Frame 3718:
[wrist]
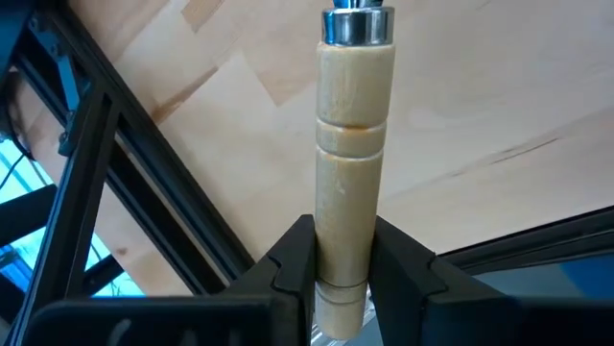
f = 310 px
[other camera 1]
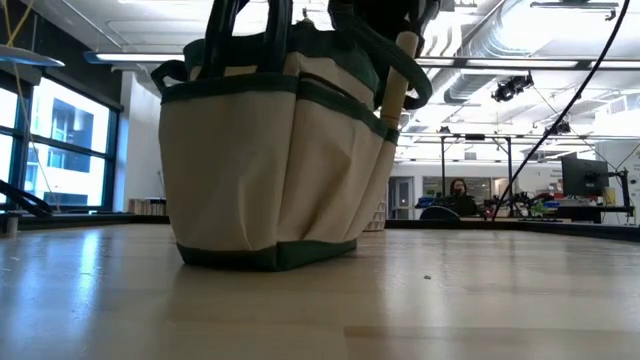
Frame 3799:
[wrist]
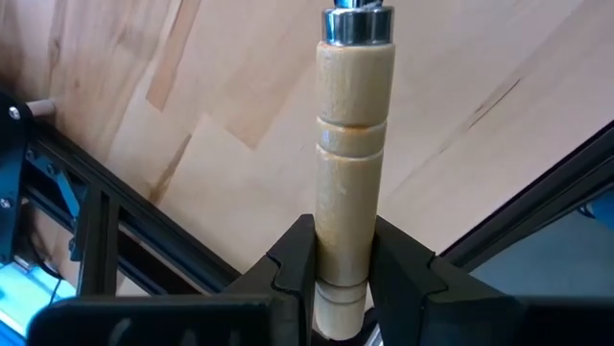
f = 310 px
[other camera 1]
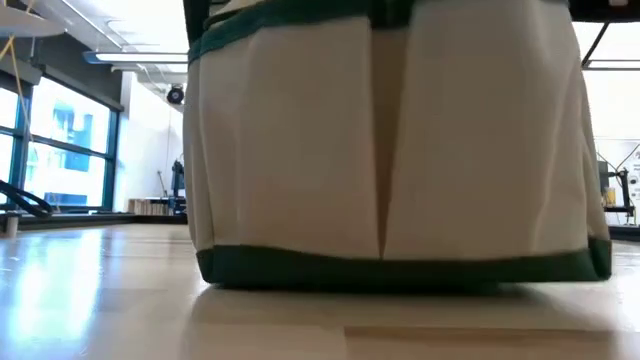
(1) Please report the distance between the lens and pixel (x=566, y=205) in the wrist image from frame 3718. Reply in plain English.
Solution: Pixel (x=566, y=205) in the wrist image from frame 3718 is at a depth of 6.6 inches.
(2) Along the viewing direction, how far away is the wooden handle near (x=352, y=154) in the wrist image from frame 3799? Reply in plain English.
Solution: The z-distance from the camera to the wooden handle near (x=352, y=154) in the wrist image from frame 3799 is 2.9 inches.
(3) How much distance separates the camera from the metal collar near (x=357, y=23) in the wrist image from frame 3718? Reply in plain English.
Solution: The image puts the metal collar near (x=357, y=23) in the wrist image from frame 3718 at a depth of 2.4 inches.
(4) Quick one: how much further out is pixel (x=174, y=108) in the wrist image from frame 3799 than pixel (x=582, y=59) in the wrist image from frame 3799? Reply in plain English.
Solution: Along the optical axis, pixel (x=174, y=108) in the wrist image from frame 3799 lies beyond pixel (x=582, y=59) in the wrist image from frame 3799 by 3.1 inches.
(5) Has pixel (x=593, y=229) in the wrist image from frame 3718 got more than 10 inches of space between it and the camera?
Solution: no
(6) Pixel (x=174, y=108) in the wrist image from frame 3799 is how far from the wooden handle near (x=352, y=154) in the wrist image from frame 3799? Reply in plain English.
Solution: The Euclidean distance from the wooden handle near (x=352, y=154) in the wrist image from frame 3799 to pixel (x=174, y=108) in the wrist image from frame 3799 measures 7.4 inches.
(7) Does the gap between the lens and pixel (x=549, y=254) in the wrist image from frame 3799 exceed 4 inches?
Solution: yes
